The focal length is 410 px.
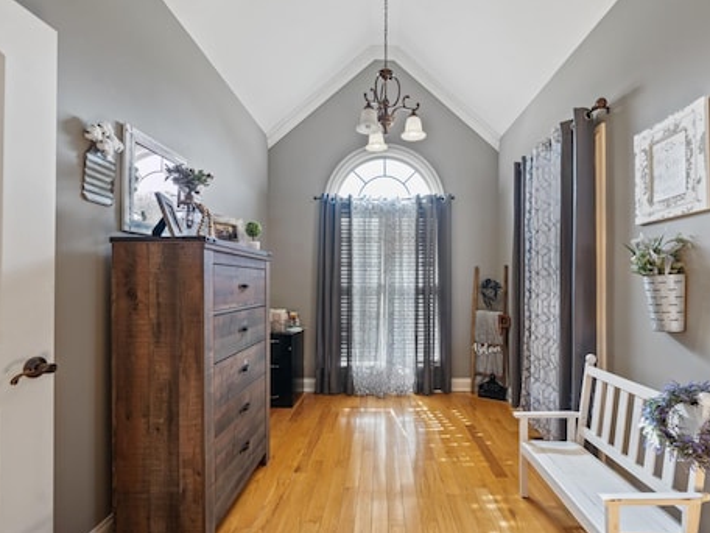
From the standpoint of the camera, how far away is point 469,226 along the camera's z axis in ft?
14.7

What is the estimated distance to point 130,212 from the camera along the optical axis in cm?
210

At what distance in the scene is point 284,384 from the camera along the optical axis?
3996mm

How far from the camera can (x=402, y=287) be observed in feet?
14.5

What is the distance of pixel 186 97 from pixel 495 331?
131 inches

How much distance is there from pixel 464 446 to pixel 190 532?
1869 millimetres

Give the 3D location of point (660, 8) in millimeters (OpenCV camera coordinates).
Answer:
(1436, -1203, 1836)

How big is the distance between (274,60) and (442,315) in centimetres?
289

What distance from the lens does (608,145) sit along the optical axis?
2291 millimetres

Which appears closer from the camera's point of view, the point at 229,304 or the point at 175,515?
the point at 175,515

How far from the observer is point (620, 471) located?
208 cm

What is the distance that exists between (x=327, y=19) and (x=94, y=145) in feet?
8.24

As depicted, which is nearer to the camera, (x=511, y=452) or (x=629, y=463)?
(x=629, y=463)

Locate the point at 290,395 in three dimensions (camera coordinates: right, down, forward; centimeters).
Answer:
(-60, 124, 400)

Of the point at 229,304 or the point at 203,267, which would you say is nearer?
the point at 203,267

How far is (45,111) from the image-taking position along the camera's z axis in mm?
1415

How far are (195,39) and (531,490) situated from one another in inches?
138

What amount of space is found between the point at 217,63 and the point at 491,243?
3085 mm

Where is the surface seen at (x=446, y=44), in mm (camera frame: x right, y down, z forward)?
(857, -2038, 3788)

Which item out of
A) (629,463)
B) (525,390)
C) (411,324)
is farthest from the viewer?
(411,324)

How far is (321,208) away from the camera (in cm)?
455

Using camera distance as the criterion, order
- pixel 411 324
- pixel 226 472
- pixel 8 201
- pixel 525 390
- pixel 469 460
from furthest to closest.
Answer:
pixel 411 324, pixel 525 390, pixel 469 460, pixel 226 472, pixel 8 201

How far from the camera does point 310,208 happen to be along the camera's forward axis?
4643 millimetres
